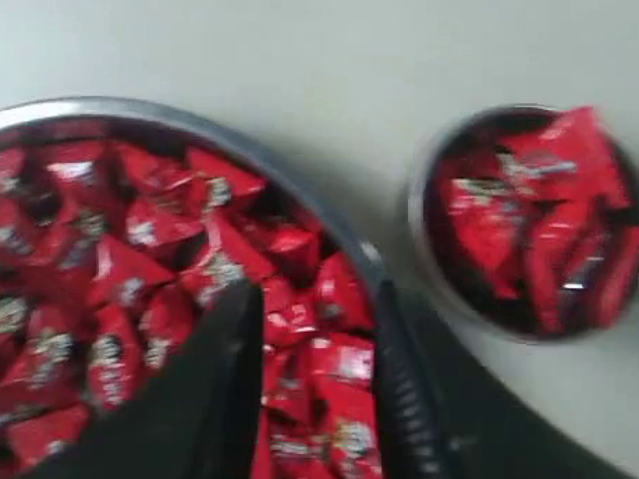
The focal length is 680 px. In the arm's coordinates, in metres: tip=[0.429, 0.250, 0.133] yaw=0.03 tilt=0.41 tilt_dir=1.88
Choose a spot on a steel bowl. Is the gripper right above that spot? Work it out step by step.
Steel bowl: at (462, 291)
Where the gripper would land: (356, 254)
Gap right in the image ≈ 0.032 m
Gap up in the image ≈ -0.005 m
Image right, in the arm's axes = (cos(yaw), sin(yaw)) = (cos(0.03), sin(0.03)) = (1.000, 0.030)
Image up, in the arm's axes = (-sin(yaw), cos(yaw)) = (-0.030, 1.000)
Move = gap right * image right + gap up * image up = 0.032 * (1.000, 0.030) + (-0.005) * (-0.030, 1.000) = (0.032, -0.004) m
Goal = tip + move = (0.429, 0.250) + (0.032, -0.004) = (0.461, 0.246) m
Distance to move = sqrt(0.032^2 + (-0.004)^2) = 0.032 m
Lined up (within 0.02 m)? 0.032 >= 0.02, so no
